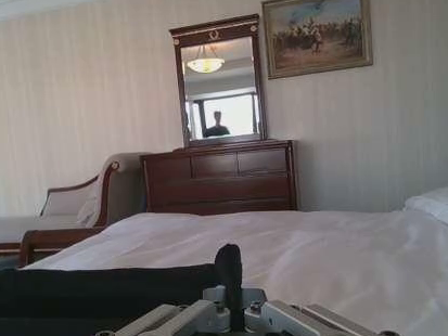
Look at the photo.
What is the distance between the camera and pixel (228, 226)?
Relative to the camera, pixel (228, 226) sits at a depth of 128.6 centimetres.
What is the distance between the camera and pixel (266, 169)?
Relative to the camera, pixel (266, 169) sits at a depth of 307.7 centimetres.
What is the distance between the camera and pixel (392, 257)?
Relative to the camera, pixel (392, 257) sits at a depth of 81.6 centimetres.
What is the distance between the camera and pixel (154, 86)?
Relative to the camera, pixel (154, 86) sits at a depth of 374.5 centimetres.
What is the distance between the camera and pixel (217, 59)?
Relative to the camera, pixel (217, 59) sits at a depth of 356.1 centimetres.
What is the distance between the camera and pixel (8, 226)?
Relative to the camera, pixel (8, 226) sits at a depth of 355.6 centimetres.
